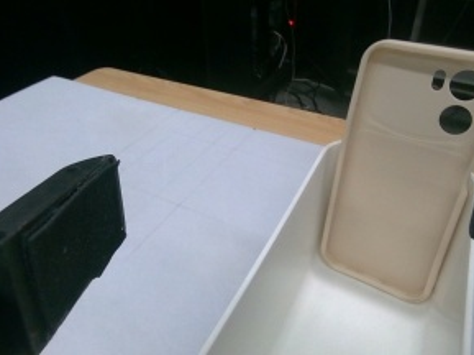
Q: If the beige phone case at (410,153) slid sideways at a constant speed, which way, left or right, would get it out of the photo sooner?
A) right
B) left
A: A)
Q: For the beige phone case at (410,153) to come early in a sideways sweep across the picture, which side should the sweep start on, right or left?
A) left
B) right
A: B)
